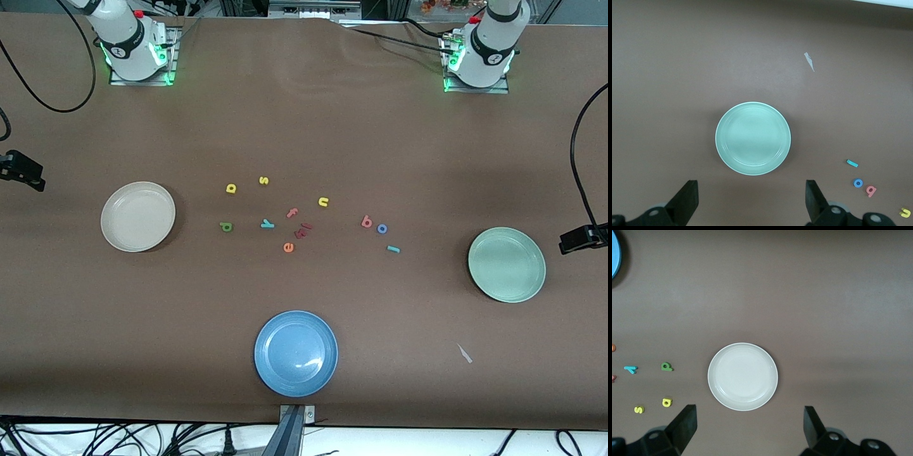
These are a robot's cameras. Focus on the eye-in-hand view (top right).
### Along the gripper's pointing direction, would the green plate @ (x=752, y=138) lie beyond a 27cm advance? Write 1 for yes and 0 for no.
1

